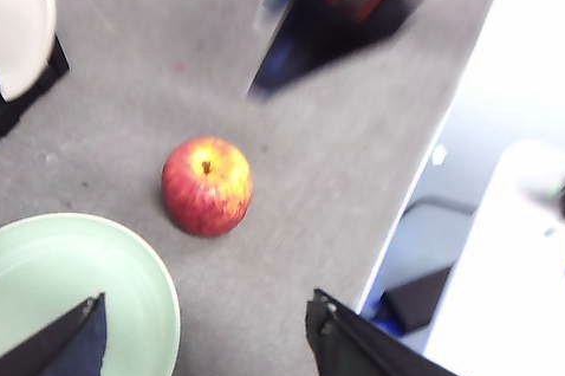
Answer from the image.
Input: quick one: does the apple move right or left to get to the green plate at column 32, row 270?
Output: left
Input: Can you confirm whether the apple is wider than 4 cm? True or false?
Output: true
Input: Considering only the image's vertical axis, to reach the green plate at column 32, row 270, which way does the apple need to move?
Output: down
